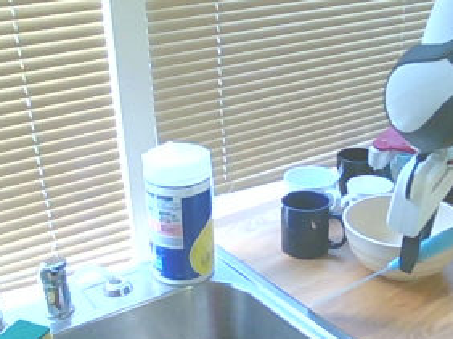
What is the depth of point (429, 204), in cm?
71.9
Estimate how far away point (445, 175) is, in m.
0.749
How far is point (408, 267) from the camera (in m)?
0.808
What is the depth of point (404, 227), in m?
0.696
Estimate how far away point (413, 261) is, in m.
0.798
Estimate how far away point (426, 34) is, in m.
0.673
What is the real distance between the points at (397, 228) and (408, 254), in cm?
11.2
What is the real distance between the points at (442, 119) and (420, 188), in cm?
13.6
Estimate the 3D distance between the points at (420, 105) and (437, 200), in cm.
21.7
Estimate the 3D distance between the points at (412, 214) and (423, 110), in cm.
15.8
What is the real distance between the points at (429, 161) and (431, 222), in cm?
12.2
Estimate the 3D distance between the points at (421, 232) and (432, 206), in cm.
4.4
